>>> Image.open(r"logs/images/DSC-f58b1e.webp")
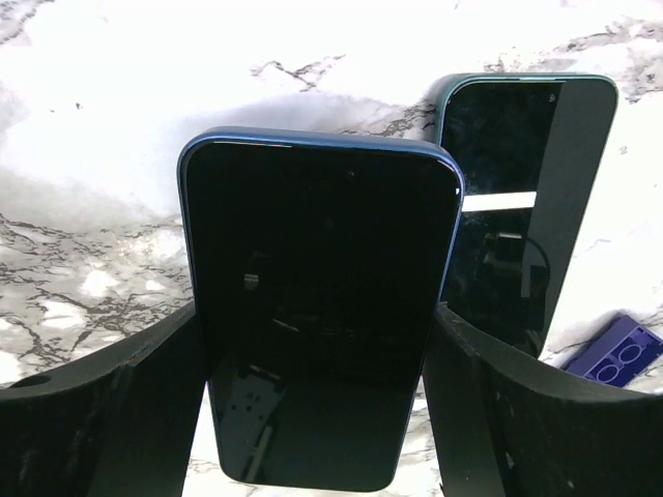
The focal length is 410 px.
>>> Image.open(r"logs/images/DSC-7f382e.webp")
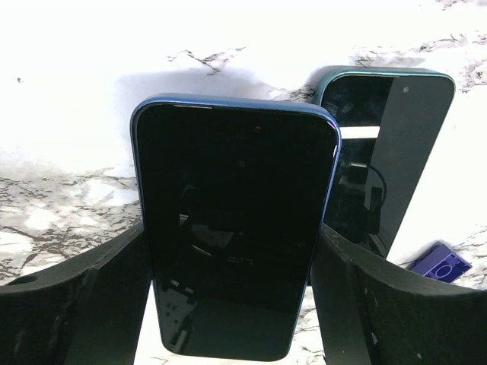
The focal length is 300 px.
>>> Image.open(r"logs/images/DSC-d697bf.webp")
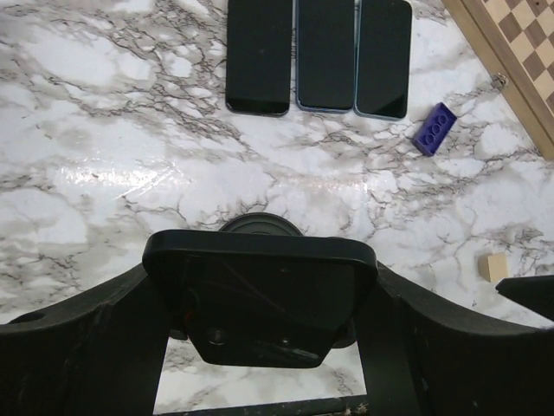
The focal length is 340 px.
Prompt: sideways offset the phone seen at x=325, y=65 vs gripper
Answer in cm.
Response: right: 5.9

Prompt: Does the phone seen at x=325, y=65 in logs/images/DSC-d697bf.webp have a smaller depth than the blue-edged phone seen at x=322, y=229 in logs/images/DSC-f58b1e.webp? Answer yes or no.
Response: no

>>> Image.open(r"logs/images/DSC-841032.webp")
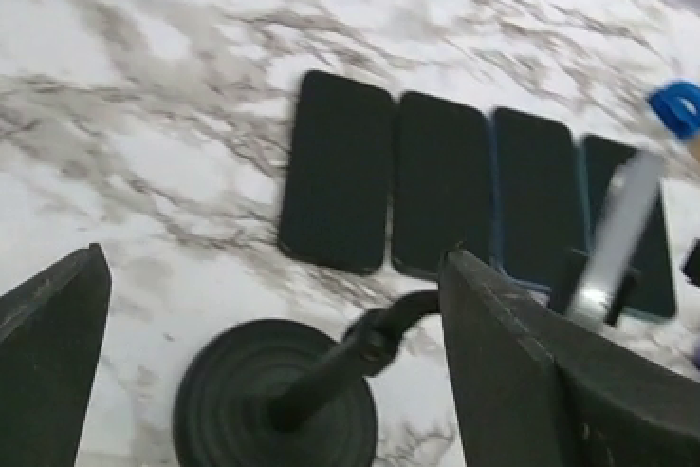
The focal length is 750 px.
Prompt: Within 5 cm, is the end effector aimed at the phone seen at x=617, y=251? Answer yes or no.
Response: no

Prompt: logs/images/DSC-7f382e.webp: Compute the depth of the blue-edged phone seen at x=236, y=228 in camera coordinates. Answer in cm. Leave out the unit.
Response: 12.4

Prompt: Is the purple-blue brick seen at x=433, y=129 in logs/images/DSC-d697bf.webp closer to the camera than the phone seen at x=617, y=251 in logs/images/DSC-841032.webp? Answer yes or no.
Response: no

